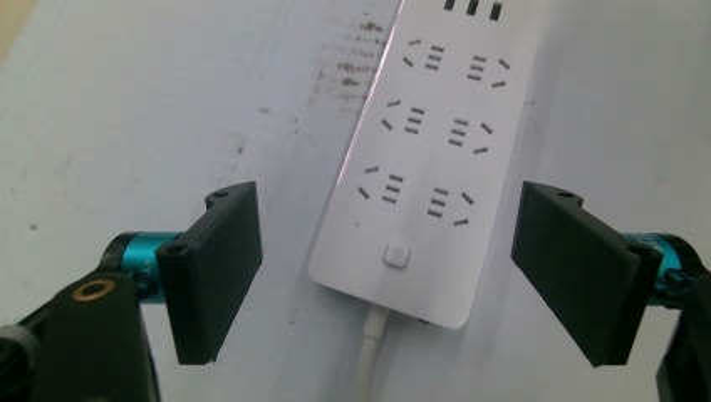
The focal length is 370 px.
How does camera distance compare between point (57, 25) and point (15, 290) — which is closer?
point (15, 290)

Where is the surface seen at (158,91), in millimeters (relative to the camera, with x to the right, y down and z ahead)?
(-140, -78, 257)

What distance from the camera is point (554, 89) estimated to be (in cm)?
23.3

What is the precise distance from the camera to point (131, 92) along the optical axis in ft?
0.847

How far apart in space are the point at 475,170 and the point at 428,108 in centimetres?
4.4

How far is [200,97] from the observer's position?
253mm

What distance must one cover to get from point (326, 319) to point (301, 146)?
109mm

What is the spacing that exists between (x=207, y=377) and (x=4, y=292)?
0.485 feet

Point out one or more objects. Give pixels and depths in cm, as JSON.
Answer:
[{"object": "power strip", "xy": [428, 158], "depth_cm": 19.9}]

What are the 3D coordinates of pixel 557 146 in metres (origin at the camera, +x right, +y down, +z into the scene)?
(0.125, -0.034, 0.224)

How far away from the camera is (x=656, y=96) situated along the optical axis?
8.92 inches

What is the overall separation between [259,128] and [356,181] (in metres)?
0.087

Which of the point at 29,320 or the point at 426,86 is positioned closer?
the point at 29,320

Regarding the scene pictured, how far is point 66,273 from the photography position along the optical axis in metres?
0.231

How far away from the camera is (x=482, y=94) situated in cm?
20.6

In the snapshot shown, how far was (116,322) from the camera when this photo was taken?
57 millimetres

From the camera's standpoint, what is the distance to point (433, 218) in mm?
191

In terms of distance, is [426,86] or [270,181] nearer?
[426,86]
